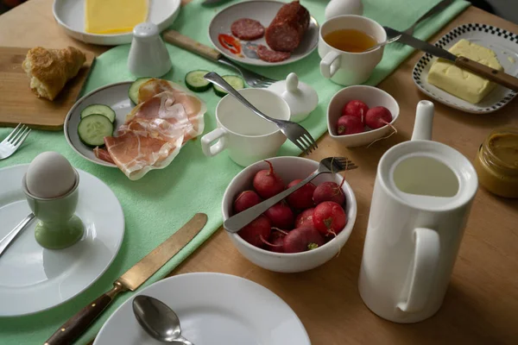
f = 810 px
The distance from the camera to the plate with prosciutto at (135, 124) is 1.033 m.
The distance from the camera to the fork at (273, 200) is 0.878 m.
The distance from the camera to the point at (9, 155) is 1.012 m.
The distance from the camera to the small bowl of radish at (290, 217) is 0.890 m.
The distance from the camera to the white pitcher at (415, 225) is 0.735 m.
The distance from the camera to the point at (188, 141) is 1.041 m.
